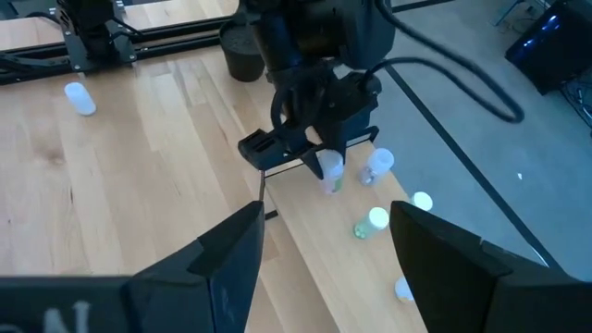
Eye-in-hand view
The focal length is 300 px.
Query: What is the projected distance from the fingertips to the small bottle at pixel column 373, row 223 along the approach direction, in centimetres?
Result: ~22 cm
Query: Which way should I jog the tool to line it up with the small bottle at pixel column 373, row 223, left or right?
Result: right
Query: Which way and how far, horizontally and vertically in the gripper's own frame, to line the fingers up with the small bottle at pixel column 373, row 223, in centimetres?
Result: 9 cm right; 14 cm down
